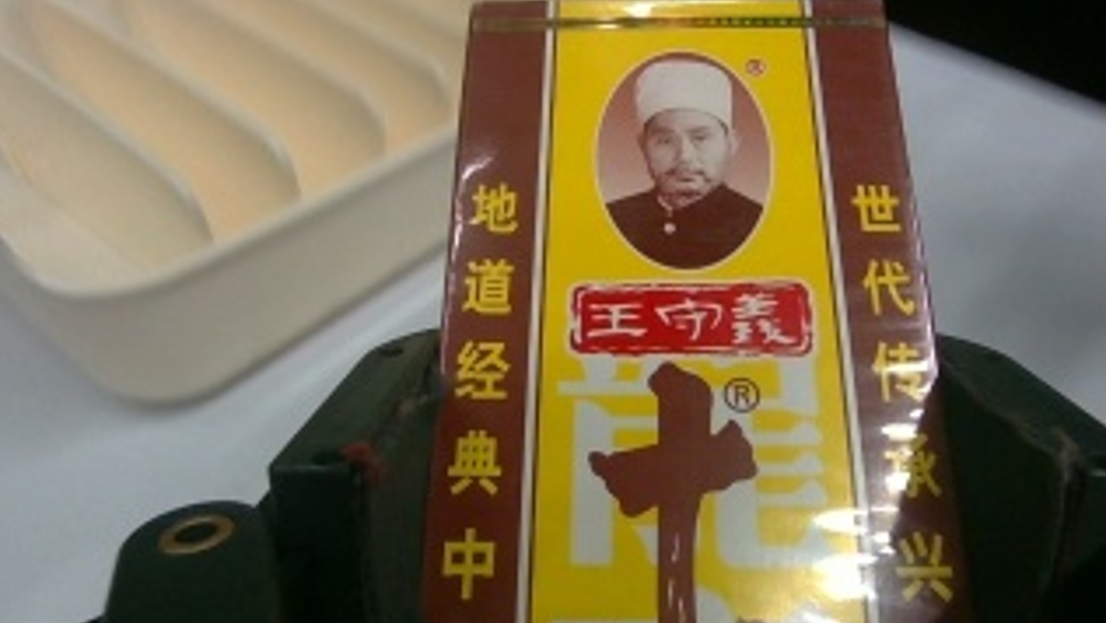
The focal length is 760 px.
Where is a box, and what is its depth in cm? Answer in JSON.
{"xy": [698, 614], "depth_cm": 7.2}
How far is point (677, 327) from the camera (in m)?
0.083
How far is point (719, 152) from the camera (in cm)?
9.1
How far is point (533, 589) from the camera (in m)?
0.073
